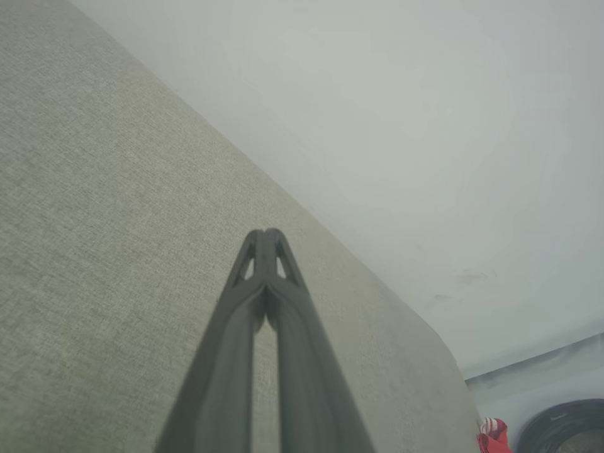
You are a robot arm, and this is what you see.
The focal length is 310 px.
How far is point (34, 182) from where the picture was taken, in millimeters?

Approx. 165 millimeters.

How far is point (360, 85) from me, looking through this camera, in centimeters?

Approx. 54.6 centimeters.

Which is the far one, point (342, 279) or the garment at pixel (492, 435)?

The garment at pixel (492, 435).

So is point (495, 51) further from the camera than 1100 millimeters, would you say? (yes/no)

No.

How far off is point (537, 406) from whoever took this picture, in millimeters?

Approx. 979 millimeters.

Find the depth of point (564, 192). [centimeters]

Approx. 69.8 centimeters.

